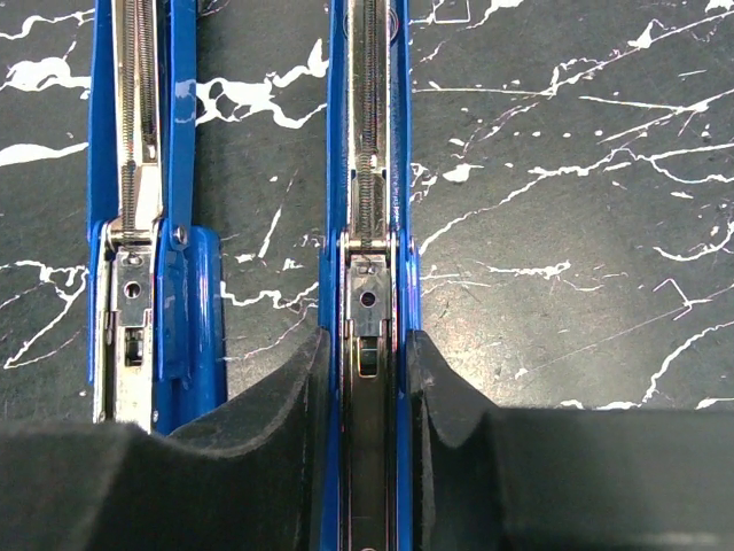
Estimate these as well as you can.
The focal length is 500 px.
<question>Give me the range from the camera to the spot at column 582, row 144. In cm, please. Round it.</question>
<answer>17cm</answer>
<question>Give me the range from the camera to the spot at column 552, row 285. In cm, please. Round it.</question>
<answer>16cm</answer>
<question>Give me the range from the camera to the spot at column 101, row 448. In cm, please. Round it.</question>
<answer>4cm</answer>
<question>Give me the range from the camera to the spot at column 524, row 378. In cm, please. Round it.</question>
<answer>16cm</answer>
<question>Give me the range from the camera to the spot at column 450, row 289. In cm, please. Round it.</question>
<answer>16cm</answer>
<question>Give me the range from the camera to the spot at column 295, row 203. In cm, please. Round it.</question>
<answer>17cm</answer>
